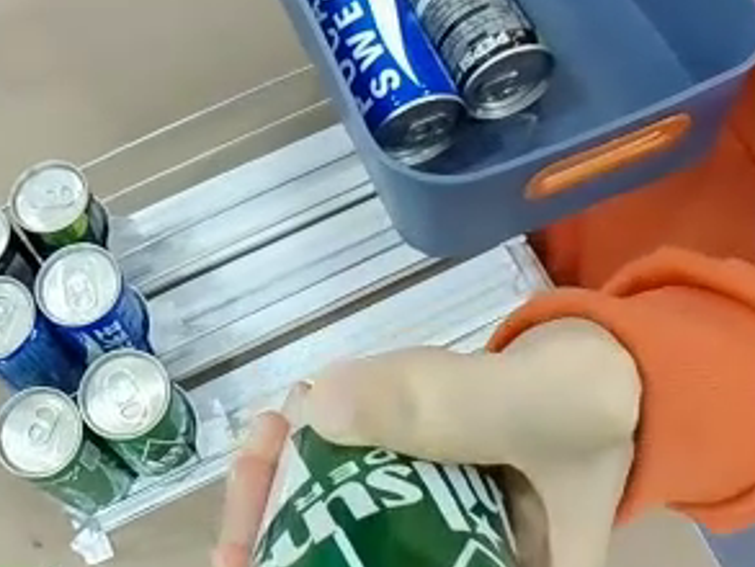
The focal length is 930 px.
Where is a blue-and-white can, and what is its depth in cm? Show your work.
Pixel: (83, 292)
Opposite edges: (60, 330), (128, 283)
Span in the image = sqrt((128 - 60)^2 + (330 - 283)^2) = 83 px
Real span: about 4.8 cm
Distance from the camera = focal length * real span / span in the image = 930 * 4.8 / 83 = 53.8 cm
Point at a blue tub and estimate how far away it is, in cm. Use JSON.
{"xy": [650, 21], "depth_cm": 44.9}
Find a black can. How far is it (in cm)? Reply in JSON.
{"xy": [496, 57], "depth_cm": 41.3}
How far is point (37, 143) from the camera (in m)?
0.730
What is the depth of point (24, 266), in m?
0.590
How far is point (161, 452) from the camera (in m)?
0.534
